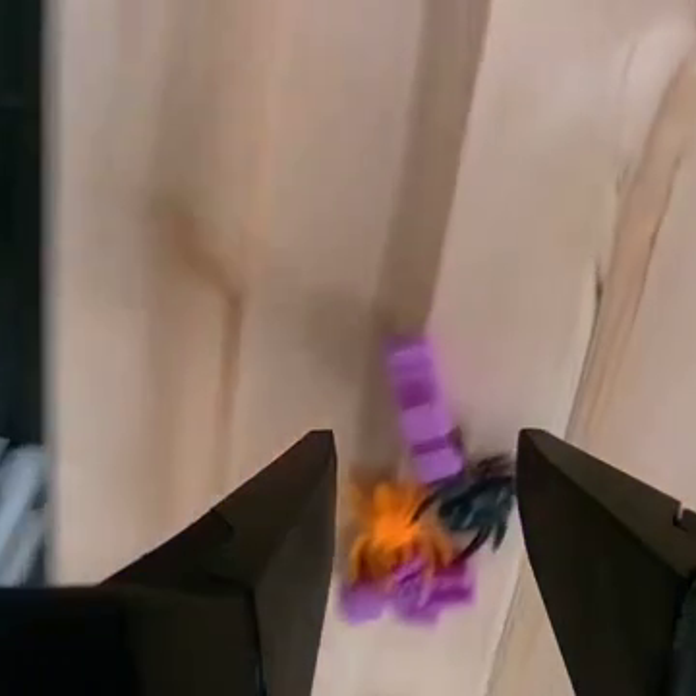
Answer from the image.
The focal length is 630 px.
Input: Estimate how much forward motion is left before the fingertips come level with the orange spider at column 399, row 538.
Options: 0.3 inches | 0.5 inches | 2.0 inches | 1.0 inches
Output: 1.0 inches
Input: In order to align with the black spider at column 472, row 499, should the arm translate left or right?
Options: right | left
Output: right
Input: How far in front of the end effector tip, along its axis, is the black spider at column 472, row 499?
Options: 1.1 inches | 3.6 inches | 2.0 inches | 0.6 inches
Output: 1.1 inches
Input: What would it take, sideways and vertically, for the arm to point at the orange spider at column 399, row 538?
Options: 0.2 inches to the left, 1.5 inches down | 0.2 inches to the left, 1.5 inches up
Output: 0.2 inches to the left, 1.5 inches down
